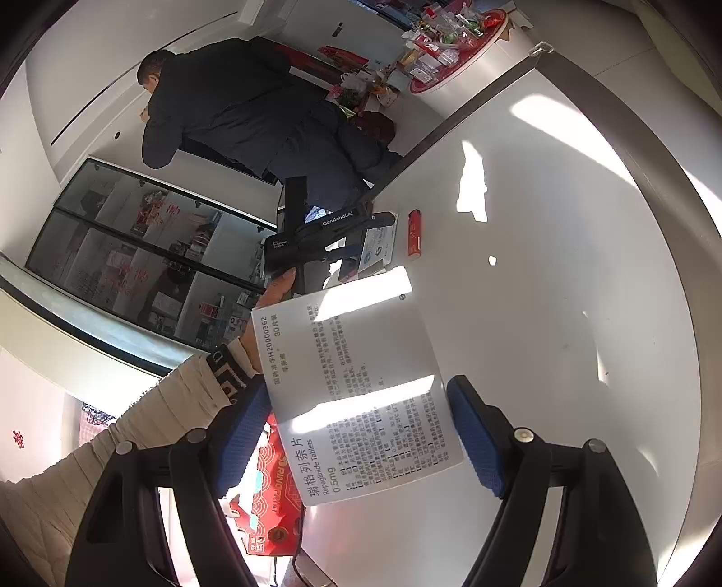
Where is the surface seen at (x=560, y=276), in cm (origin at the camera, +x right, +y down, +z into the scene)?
(15.0, -2.0, 16.7)

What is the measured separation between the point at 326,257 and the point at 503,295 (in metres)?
0.199

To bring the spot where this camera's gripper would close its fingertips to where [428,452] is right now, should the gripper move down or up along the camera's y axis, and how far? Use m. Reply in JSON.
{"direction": "down", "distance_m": 0.026}

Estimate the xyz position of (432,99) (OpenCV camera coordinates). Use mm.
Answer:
(355, -1001, 1061)

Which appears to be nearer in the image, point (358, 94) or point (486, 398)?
point (486, 398)

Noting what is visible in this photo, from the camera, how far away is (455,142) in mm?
340

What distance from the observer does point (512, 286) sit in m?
0.205

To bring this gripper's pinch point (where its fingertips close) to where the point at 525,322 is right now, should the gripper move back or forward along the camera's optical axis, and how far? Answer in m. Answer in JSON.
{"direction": "forward", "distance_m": 0.055}

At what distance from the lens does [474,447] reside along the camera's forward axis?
0.260ft

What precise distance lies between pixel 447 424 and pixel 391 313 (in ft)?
0.180

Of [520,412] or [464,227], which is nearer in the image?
[520,412]

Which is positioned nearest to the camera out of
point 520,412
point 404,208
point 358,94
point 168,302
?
point 520,412

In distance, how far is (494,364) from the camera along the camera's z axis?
0.650 feet

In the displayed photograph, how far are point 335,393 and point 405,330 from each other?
0.041m

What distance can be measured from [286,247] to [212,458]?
0.244 m

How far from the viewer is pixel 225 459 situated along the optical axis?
0.065 meters

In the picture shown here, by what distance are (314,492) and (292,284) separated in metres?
0.235

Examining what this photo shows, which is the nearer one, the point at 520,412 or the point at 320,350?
the point at 320,350

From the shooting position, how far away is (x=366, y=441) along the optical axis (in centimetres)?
10.5

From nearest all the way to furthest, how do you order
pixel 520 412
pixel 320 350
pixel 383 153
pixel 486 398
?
pixel 320 350
pixel 520 412
pixel 486 398
pixel 383 153

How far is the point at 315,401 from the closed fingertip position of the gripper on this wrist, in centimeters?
2.8

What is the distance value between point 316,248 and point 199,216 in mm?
1682

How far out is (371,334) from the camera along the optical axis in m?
0.119

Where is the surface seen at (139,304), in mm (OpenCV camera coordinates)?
(-1288, 7, 1244)

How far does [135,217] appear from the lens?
1303 mm

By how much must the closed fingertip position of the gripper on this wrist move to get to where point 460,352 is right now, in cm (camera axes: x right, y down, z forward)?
(8.8, 0.7, 10.4)

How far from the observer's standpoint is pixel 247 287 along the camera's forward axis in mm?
1573
